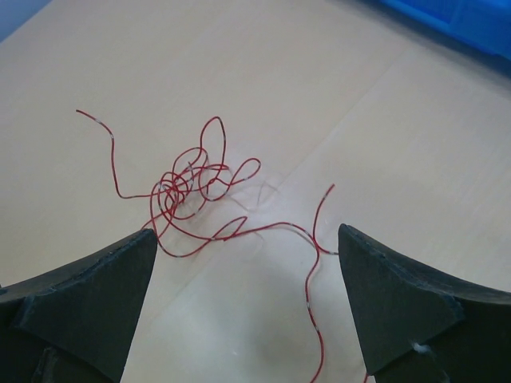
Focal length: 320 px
L/R of the blue bin at (480, 23) w.r.t. gripper: Right.
the blue bin at (480, 23) approach depth from the jaw tips: 0.15 m.
